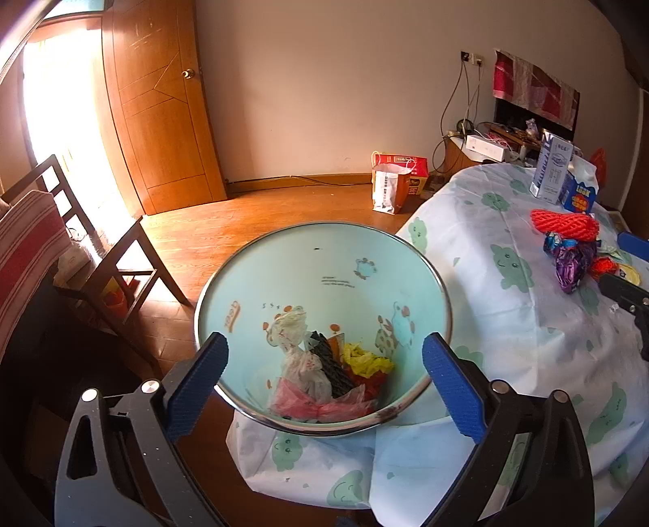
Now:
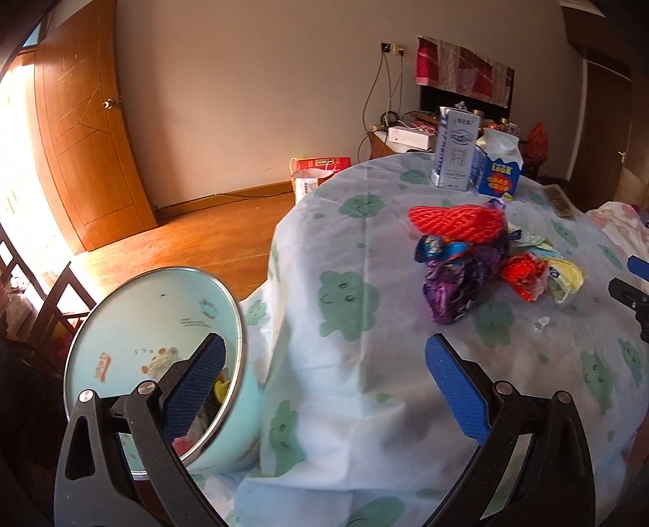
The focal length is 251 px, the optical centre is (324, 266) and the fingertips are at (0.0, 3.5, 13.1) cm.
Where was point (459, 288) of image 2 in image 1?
[576, 269]
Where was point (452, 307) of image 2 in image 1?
[574, 280]
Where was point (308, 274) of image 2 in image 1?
[481, 244]
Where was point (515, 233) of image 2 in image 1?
[598, 242]
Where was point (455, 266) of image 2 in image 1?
[571, 254]
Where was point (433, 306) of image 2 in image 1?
[562, 278]
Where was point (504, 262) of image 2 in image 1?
[594, 260]
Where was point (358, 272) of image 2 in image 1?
[512, 249]
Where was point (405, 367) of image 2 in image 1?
[556, 313]
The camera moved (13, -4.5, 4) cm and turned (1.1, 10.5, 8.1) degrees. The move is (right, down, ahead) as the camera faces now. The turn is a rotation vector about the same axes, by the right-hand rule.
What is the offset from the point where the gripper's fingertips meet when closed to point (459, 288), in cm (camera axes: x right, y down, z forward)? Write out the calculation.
Same point in image 1: (576, 269)
Lens distortion: too large to triangulate
Estimated depth: about 16.3 cm
Right of the camera: about 9.8 cm
Down from the camera: about 1.6 cm
Offset = (right, down, depth) - fingertips = (9.8, 1.6, 16.3) - (0.0, 3.5, 13.1) = (9.8, -1.9, 3.2) cm
Between the fingers? no
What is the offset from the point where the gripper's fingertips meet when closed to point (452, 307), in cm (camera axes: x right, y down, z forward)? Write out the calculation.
Same point in image 1: (574, 280)
Lens distortion: too large to triangulate
Estimated depth: about 16.2 cm
Right of the camera: about 9.2 cm
Down from the camera: about 3.0 cm
Offset = (right, down, depth) - fingertips = (9.2, 3.0, 16.2) - (0.0, 3.5, 13.1) = (9.2, -0.5, 3.1) cm
Between the fingers? no
